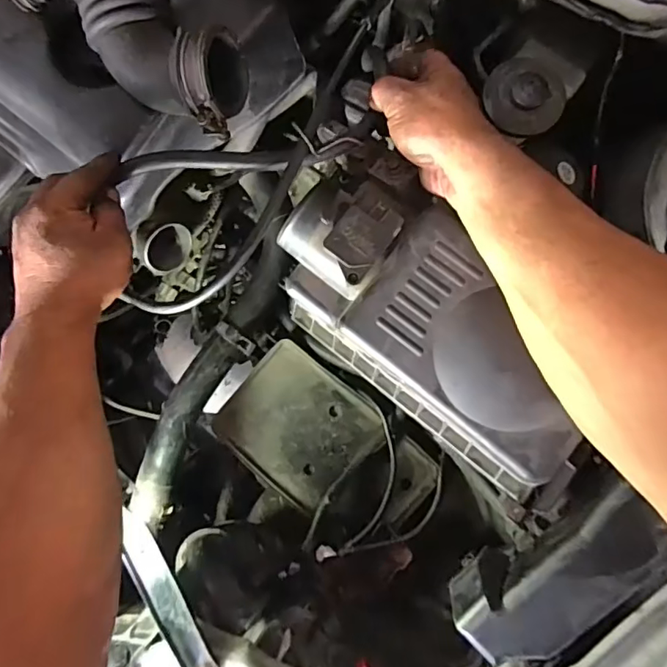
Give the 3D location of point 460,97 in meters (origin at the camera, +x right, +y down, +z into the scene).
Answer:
(0.087, -0.168, 0.351)

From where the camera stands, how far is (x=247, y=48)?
0.455m

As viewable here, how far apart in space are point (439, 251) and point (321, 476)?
38.6cm

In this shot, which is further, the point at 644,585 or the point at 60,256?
the point at 644,585

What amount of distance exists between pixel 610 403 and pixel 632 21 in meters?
0.281

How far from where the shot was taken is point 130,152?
45.1cm

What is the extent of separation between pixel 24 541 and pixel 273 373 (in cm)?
39.2

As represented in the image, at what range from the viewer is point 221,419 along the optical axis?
2.165 feet

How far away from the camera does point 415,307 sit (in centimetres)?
40.1

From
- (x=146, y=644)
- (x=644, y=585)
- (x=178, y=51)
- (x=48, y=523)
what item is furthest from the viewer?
(x=146, y=644)

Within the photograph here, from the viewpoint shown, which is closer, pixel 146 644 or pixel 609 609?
pixel 609 609

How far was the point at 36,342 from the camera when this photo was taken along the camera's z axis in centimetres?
32.5

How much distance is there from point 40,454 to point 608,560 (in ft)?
1.294

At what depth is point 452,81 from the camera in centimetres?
35.9

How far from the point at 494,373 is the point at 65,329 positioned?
0.297 meters

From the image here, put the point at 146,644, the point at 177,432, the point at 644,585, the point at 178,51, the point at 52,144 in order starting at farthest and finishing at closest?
the point at 177,432, the point at 146,644, the point at 52,144, the point at 644,585, the point at 178,51

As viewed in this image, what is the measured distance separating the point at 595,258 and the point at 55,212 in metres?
0.343

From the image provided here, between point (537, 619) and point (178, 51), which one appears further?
point (537, 619)

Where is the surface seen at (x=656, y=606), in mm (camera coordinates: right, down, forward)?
(222, 181, 423)

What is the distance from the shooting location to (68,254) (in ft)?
1.112

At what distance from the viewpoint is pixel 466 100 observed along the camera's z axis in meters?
0.352

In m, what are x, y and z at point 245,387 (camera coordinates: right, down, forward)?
(-0.113, 0.056, 0.668)

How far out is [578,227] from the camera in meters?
0.315
